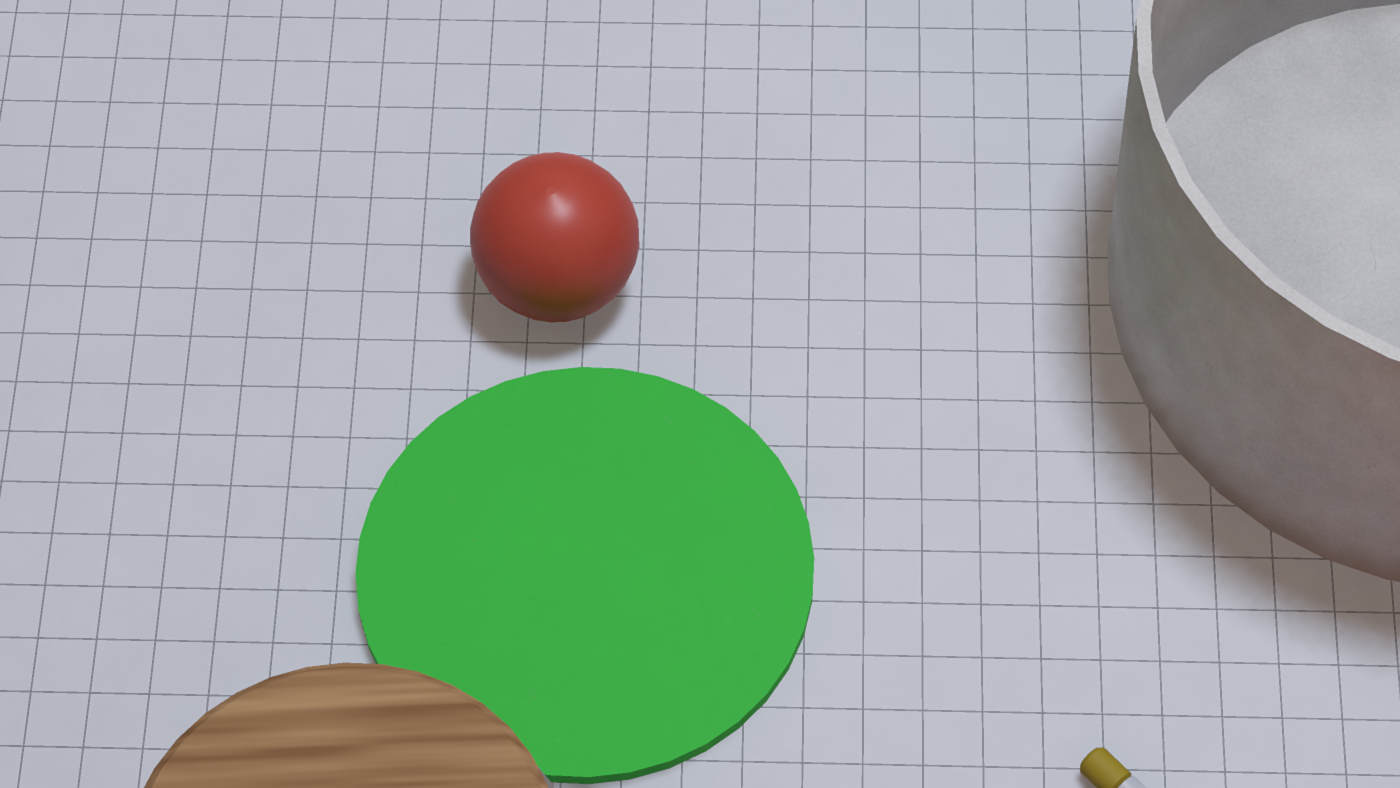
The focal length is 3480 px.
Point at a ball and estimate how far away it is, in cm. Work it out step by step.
Location: (554, 237)
Edges: (554, 152), (554, 321)
Size in pixels = 321 − 152 = 169 px
Physical size ≈ 3.9 cm
Distance = focal length × physical size ÷ size in pixels = 3480 × 3.9 ÷ 169 = 80.3 cm
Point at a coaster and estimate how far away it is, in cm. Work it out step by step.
Location: (591, 567)
Edges: (411, 441), (775, 688)
Size in pixels = √((775 − 411)² + (688 − 441)²) = 440 px
Physical size ≈ 10.5 cm
Distance = focal length × physical size ÷ size in pixels = 3480 × 10.5 ÷ 440 = 83.0 cm
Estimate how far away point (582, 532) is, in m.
0.796
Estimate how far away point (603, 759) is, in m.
0.768
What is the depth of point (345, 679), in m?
0.647
